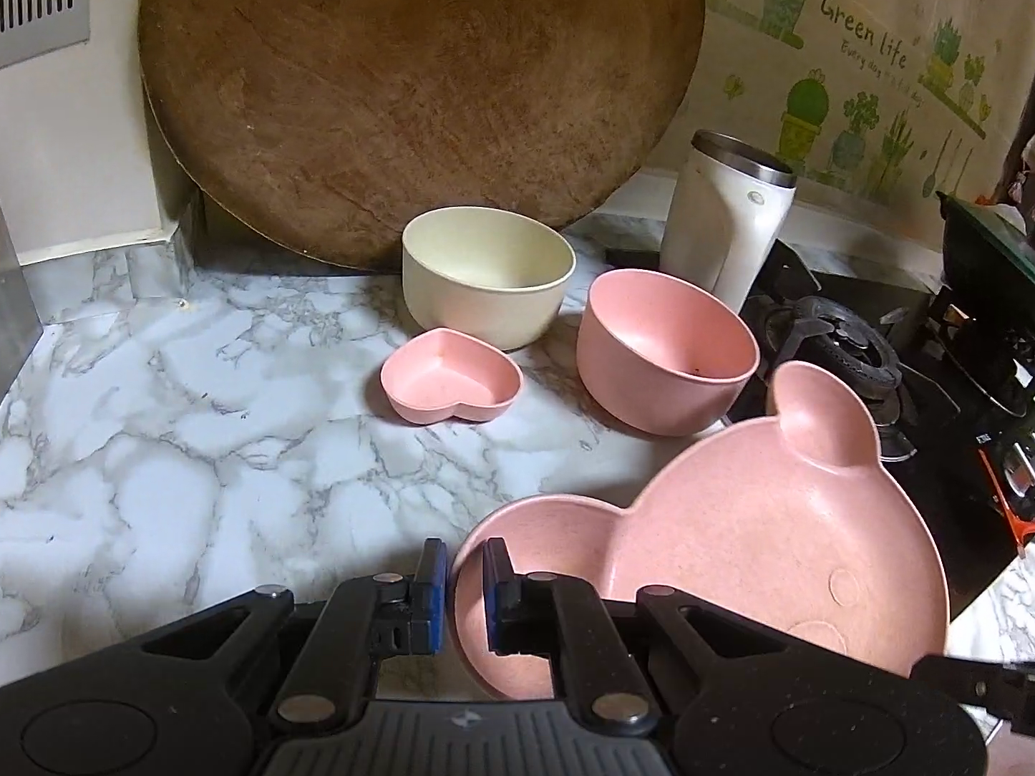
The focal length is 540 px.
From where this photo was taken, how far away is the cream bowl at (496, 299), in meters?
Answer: 0.299 m.
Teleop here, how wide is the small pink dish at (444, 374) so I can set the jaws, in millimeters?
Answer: 79 mm.
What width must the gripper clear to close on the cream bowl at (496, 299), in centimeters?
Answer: 10.0 cm.
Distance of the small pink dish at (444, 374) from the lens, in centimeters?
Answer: 31.9 cm.
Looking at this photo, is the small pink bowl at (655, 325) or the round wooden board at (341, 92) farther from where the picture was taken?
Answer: The small pink bowl.
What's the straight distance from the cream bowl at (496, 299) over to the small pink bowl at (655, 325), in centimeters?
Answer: 12.8 cm.
